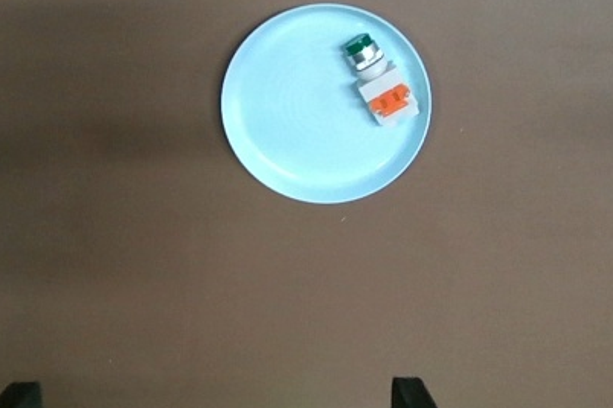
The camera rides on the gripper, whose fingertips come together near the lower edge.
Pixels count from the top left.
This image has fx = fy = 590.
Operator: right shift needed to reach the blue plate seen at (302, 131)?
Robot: yes
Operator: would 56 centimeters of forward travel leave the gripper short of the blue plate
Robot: no
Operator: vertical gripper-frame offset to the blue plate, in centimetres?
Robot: up by 6.4 centimeters
